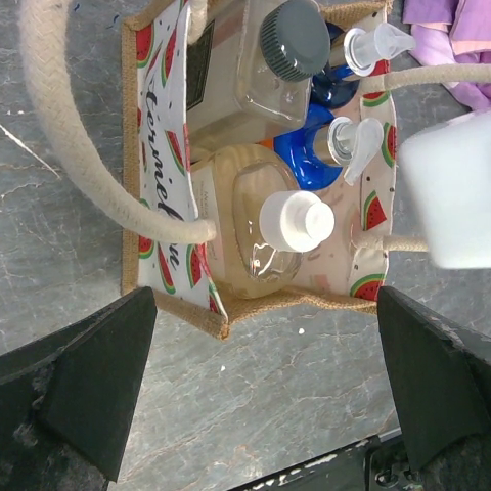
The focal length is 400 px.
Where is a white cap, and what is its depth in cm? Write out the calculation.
Pixel: (297, 220)
Edge pixels: (259, 221), (333, 221)
Size in pixels = 333 - 259 = 74 px
Real size ≈ 3.7 cm
Depth = focal length * real size / size in pixels = 400 * 3.7 / 74 = 20.0 cm
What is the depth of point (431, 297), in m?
0.570
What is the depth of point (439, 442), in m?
0.095
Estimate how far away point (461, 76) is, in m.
0.240
